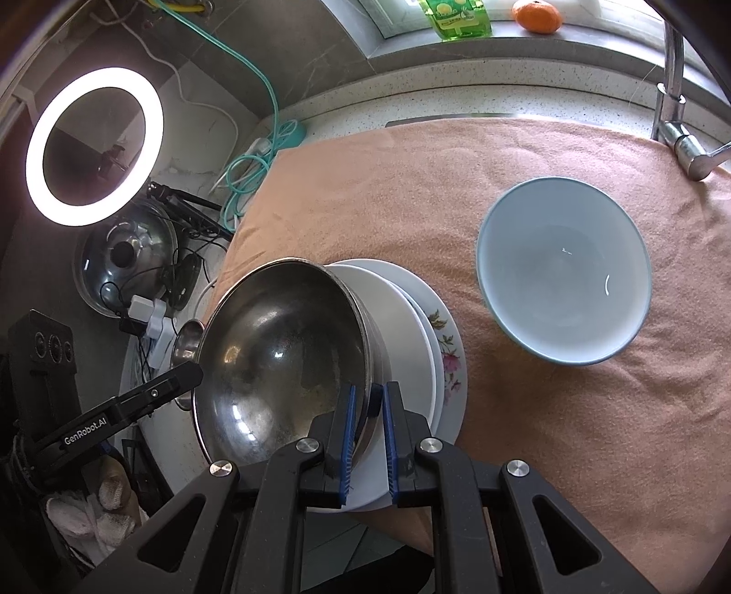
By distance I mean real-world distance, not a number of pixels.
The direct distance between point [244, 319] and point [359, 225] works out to 15.1 centimeters.
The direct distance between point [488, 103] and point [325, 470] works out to 45.3 centimeters.
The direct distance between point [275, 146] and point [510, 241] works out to 51.2 centimeters.
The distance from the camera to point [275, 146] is 46.9 centimeters.
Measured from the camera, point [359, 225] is 27.6 centimeters away.
